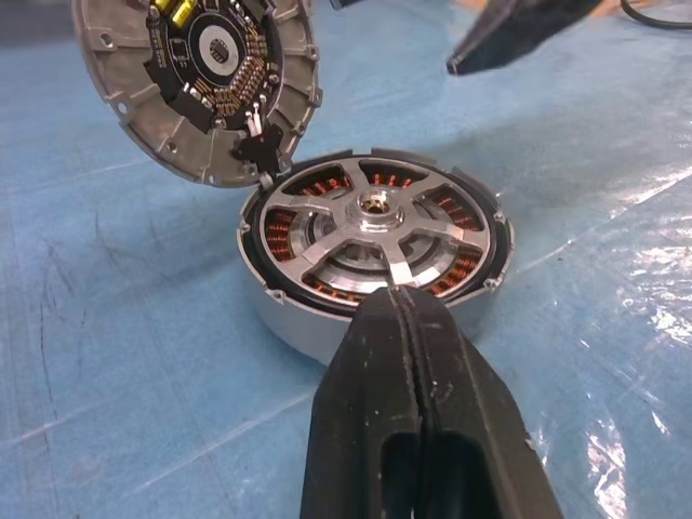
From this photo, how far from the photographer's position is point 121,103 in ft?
0.397

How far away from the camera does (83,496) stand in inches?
4.53

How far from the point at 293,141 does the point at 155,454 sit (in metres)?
0.121

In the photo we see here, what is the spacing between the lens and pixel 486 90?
1.032ft

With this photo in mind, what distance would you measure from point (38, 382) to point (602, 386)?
190 millimetres

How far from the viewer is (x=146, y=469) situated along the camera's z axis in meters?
0.121

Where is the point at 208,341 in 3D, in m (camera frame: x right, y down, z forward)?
(-0.050, 0.028, 0.153)

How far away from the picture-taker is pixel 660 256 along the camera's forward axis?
190 millimetres

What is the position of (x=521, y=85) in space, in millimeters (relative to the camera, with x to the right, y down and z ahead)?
(133, -136, 321)

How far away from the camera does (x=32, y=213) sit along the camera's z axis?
0.673 ft

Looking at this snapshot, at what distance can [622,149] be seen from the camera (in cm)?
25.6

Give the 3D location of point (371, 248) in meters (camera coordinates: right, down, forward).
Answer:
(0.008, -0.005, 0.143)

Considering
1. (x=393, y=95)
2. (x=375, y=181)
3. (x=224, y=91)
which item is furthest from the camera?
(x=393, y=95)

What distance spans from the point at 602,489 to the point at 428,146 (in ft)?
0.632

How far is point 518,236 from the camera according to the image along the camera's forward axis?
198mm

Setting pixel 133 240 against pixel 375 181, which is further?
pixel 133 240

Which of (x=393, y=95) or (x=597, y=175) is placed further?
(x=393, y=95)

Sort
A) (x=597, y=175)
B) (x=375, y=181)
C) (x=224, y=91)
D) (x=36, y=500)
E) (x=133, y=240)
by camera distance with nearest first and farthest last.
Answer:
1. (x=36, y=500)
2. (x=224, y=91)
3. (x=375, y=181)
4. (x=133, y=240)
5. (x=597, y=175)

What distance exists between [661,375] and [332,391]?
14.0 cm

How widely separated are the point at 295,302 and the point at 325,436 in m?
0.067

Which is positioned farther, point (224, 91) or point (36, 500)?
point (224, 91)

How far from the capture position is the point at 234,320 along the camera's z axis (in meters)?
0.159

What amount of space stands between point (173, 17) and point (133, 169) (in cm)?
12.4
